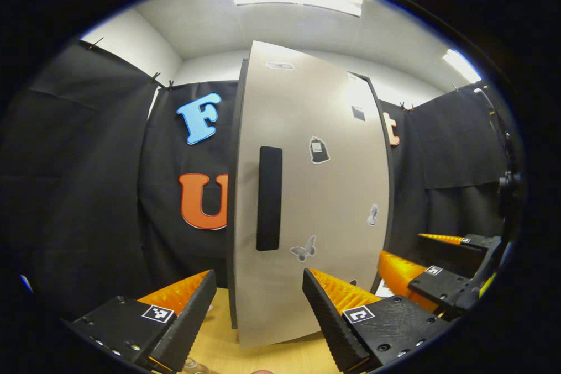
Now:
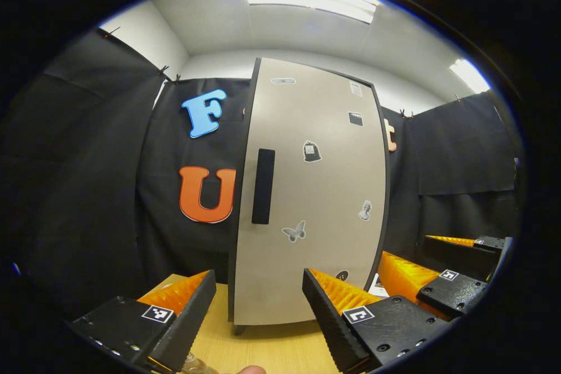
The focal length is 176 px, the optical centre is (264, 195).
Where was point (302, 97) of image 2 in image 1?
[294, 96]
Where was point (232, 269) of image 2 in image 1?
[232, 281]
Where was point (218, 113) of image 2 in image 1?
[213, 117]
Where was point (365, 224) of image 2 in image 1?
[372, 228]
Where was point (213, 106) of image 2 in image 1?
[208, 111]
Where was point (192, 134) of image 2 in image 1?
[189, 141]
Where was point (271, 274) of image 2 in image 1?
[272, 284]
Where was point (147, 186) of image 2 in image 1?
[148, 195]
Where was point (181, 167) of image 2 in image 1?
[180, 174]
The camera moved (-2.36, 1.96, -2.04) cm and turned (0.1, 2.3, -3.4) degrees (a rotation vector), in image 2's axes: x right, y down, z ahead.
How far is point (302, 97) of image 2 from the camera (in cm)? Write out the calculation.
Same point in image 1: (294, 96)
Lens distortion: too large to triangulate
Estimated depth ≈ 37.1 cm
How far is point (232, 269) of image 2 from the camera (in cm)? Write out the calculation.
Same point in image 1: (232, 281)
Lens distortion: too large to triangulate
Estimated depth ≈ 34.2 cm
